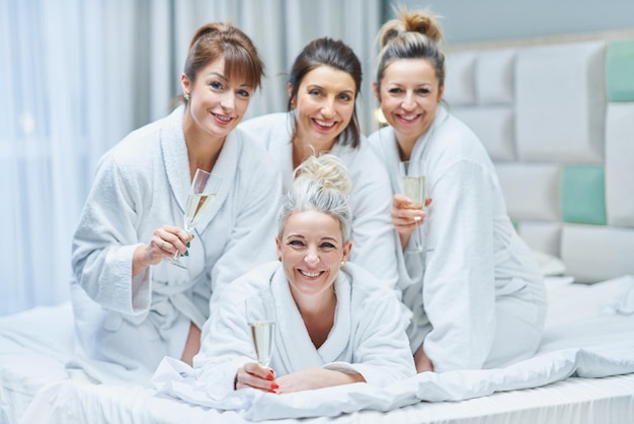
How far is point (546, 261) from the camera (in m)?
3.57
